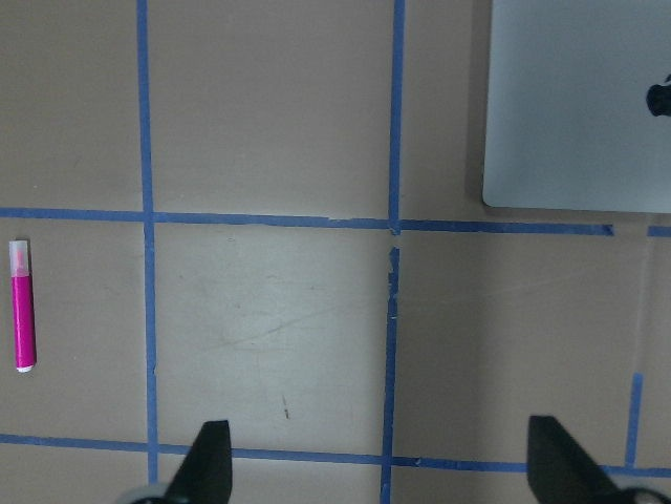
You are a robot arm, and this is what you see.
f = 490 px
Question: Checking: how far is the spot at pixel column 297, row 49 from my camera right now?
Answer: about 45.3 centimeters

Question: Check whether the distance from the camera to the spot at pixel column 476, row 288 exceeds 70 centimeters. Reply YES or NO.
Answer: NO

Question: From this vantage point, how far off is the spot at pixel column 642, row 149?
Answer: about 44.2 centimeters

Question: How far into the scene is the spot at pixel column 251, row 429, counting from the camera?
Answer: about 49.9 centimeters

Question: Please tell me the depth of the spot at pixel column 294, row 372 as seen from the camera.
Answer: about 49.0 centimeters

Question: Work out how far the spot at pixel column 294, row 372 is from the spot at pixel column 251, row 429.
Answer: about 7.7 centimeters

